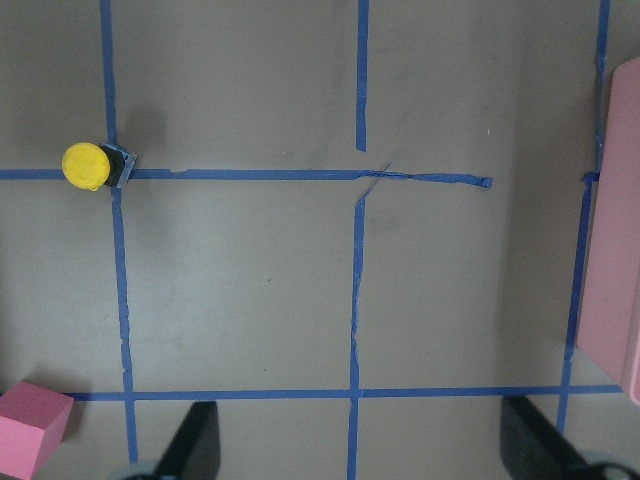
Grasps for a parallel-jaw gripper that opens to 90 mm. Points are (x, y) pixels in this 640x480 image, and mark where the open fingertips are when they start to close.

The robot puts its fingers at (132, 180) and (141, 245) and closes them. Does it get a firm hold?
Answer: No

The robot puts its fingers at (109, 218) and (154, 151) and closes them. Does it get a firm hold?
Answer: No

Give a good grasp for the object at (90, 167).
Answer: [[96, 132], [103, 199]]

